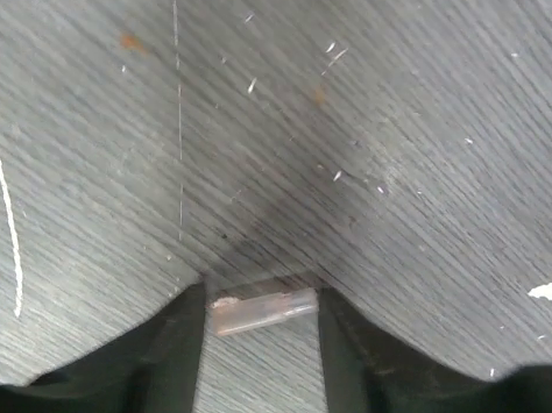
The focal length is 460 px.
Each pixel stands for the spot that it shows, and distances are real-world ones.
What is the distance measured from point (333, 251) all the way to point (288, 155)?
0.035 meters

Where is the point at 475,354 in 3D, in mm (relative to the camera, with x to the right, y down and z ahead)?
(72, 54, 162)

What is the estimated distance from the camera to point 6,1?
112 mm

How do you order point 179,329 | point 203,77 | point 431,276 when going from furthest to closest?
point 431,276, point 203,77, point 179,329

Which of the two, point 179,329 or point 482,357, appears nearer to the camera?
point 179,329

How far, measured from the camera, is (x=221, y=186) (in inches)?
5.25

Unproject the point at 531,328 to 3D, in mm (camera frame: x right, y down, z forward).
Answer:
(89, 43, 157)

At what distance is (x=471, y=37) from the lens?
0.384 ft

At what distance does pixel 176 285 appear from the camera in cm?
14.8

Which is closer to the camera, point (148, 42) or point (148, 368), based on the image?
point (148, 368)

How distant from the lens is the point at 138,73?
0.120 m

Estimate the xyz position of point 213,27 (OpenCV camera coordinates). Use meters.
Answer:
(-0.015, -0.044, 0.115)

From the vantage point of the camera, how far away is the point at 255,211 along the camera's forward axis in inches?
5.39

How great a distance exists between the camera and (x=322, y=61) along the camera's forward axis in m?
0.119

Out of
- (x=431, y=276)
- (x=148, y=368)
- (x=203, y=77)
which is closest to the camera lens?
(x=148, y=368)

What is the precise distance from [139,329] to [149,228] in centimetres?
4.6

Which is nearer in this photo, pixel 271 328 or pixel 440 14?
pixel 440 14

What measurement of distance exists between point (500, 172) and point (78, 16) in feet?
0.393

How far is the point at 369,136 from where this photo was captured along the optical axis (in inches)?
5.02

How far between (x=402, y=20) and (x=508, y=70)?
3.1 centimetres

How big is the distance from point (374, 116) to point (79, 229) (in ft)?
0.305

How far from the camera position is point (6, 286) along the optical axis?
0.148m
